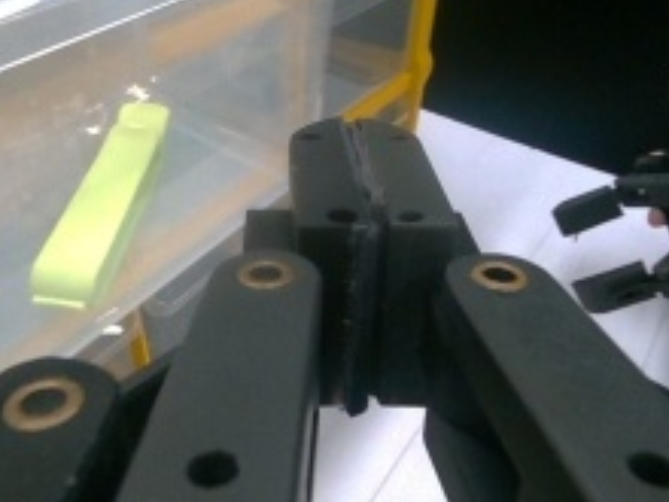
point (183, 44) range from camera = 240 mm
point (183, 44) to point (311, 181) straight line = 159 mm
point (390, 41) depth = 400 mm
